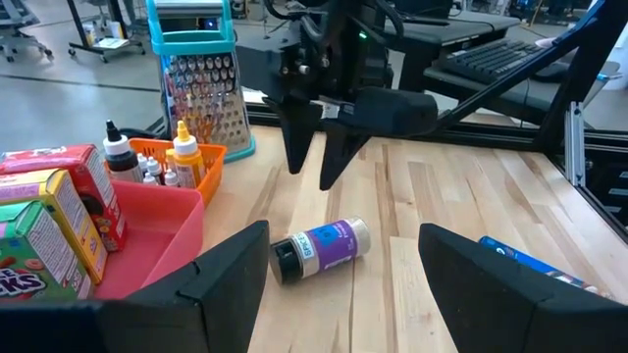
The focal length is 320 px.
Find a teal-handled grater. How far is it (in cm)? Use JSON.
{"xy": [190, 24], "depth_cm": 47.1}
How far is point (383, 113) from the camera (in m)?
0.219
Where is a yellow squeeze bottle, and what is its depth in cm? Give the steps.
Position in the image: (188, 157)
Edge pixels: (173, 157), (199, 151)
Size in the image = sqrt((199 - 173)^2 + (157 - 151)^2) = 27 px
Actual size: about 3.3 cm
Depth = focal length * actual size / size in the image = 320 * 3.3 / 27 = 39.1 cm
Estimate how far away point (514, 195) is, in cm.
50.1
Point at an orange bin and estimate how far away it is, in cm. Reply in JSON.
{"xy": [151, 147], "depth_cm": 48.3}
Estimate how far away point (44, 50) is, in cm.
382.2
